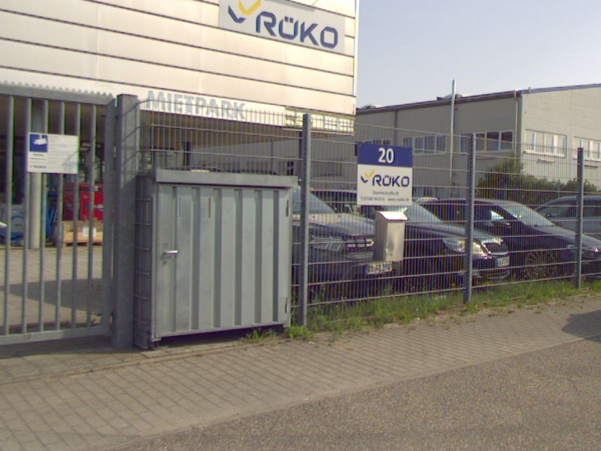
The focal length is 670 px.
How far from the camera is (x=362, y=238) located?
7422 millimetres

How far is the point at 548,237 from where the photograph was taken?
908 cm

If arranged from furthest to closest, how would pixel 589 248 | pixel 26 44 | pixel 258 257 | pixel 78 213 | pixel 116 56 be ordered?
1. pixel 116 56
2. pixel 26 44
3. pixel 589 248
4. pixel 258 257
5. pixel 78 213

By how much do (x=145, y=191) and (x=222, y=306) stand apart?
1190 millimetres

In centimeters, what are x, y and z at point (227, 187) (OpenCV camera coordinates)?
(-75, -38, 704)

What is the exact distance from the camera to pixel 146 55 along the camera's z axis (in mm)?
15750

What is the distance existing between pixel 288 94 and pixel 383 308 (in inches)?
462

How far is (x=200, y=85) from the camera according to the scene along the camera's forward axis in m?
16.6

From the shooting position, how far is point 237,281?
241 inches

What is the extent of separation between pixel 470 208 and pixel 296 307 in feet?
8.61

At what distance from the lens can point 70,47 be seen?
14.8 m

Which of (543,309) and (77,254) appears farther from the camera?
(543,309)

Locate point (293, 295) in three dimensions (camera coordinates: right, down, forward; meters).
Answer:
(-0.06, 0.69, 6.82)

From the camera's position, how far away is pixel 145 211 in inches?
229

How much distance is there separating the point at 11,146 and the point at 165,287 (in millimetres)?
1593

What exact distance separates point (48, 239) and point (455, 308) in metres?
4.59

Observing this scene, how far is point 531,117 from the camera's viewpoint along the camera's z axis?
118ft

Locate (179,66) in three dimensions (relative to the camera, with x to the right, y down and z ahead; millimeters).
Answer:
(-2863, -3692, 16259)

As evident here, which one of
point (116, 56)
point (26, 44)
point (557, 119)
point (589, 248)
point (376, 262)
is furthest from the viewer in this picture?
point (557, 119)

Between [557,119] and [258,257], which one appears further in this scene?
[557,119]

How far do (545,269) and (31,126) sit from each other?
798 centimetres

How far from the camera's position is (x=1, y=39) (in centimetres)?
1400
